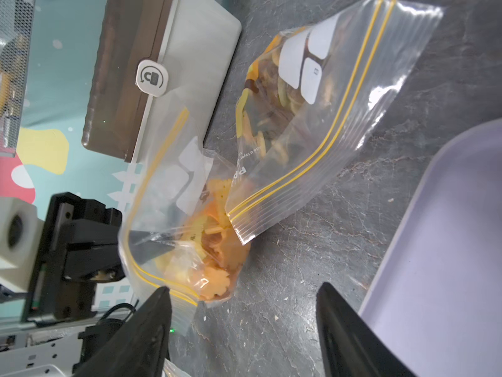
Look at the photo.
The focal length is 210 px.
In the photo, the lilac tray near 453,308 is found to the right of the gripper.
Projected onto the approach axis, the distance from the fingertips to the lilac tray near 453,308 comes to 16 millimeters.
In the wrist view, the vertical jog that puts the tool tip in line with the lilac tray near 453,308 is 26 millimeters down.
